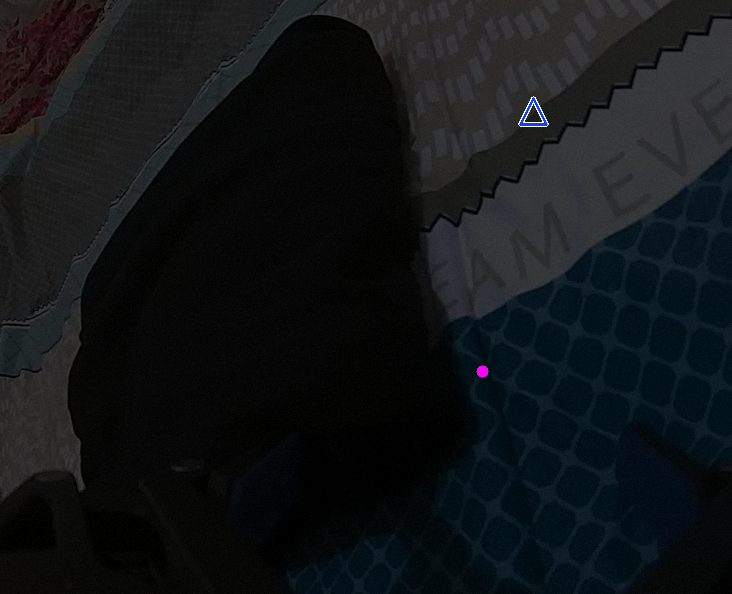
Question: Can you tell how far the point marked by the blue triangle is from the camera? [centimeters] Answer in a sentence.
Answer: The point marked by the blue triangle sits 17.6 cm from the camera.

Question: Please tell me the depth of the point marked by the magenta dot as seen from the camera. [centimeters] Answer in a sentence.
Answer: The camera's distance to the point marked by the magenta dot comes out to 15.4 cm.

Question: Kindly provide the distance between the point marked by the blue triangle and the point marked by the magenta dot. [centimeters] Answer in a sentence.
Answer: A straight line from the point marked by the blue triangle to the point marked by the magenta dot would be 8.1 cm long.

